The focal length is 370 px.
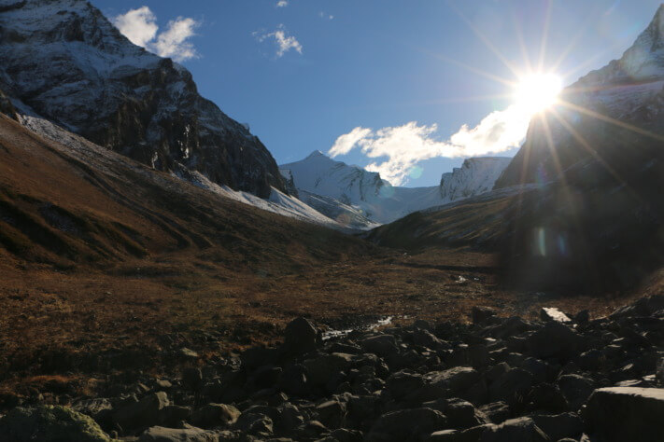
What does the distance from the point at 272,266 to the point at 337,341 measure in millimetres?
46210

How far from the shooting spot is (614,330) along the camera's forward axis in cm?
1709

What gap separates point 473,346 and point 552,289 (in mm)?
34465

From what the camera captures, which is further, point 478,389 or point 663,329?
point 663,329

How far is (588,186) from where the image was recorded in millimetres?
68062

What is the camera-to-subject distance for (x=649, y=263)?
41.8 m

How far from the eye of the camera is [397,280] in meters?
57.5

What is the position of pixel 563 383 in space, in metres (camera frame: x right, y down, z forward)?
(7.16, 5.04, 11.53)

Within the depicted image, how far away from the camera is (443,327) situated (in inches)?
982

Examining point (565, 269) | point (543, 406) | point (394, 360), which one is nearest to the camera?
point (543, 406)

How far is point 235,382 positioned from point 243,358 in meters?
2.34

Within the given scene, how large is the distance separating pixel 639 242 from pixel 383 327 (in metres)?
39.4

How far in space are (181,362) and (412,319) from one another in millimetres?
19759

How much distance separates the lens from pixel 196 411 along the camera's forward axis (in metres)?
13.1

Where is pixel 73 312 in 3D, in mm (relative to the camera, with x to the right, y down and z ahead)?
(-18962, 6743, 27328)

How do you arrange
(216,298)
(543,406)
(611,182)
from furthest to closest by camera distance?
(611,182)
(216,298)
(543,406)

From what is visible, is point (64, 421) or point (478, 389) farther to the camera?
point (478, 389)

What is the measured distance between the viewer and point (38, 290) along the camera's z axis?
32.0 meters

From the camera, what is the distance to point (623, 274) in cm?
4206

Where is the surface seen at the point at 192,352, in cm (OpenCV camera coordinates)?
(-819, 778, 2195)

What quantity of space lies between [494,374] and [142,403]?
471 inches

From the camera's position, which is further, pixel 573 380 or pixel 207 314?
pixel 207 314

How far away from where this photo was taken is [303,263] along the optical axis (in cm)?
7319
